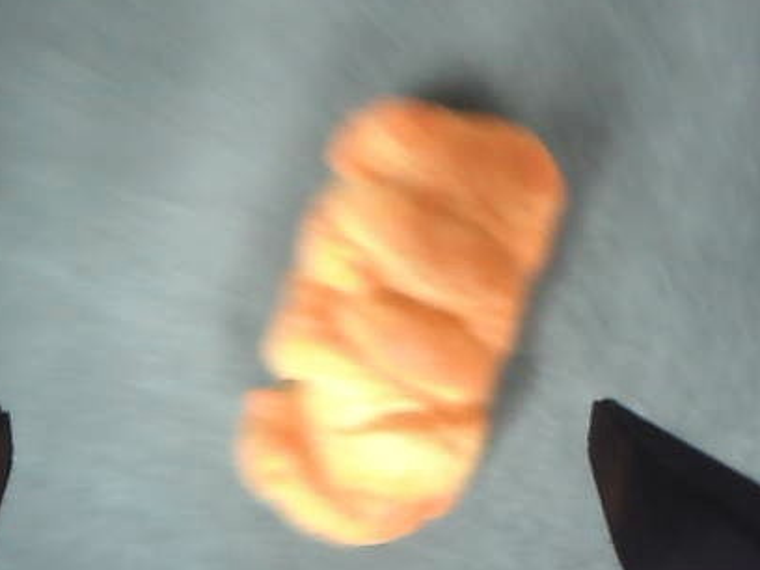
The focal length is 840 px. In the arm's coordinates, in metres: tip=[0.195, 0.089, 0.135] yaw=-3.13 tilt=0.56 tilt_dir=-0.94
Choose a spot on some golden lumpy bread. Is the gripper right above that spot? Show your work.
Golden lumpy bread: pixel (427, 239)
Going straight down, the gripper lands at: (416, 379)
Error right in the image ~ 0.002 m
Error up in the image ~ 0.033 m
Image right, in the arm's axes = (cos(yaw), sin(yaw)) = (cos(-3.13), sin(-3.13)) = (-1.000, -0.012)
Image up, in the arm's axes = (-sin(yaw), cos(yaw)) = (0.012, -1.000)
Move = error right * image right + error up * image up = 0.002 * (-1.000, -0.012) + 0.033 * (0.012, -1.000) = (-0.002, -0.033) m
Goal = tip + move = (0.195, 0.089) + (-0.002, -0.033) = (0.193, 0.056) m
Distance to move = sqrt((-0.002)**2 + (-0.033)**2) = 0.033 m
Lined up (within 0.02 m)? 0.033 >= 0.02, so no
